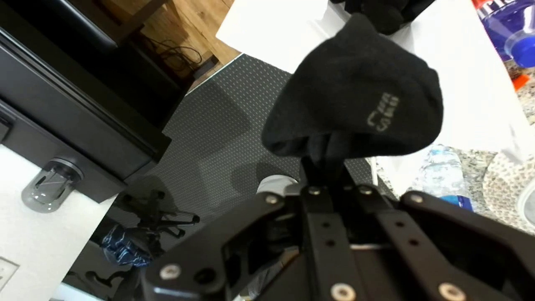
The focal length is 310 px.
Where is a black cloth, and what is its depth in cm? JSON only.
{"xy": [355, 92], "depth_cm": 12.5}
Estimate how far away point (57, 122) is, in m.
1.023
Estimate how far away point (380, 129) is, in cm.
12.4
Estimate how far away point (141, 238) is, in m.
2.444
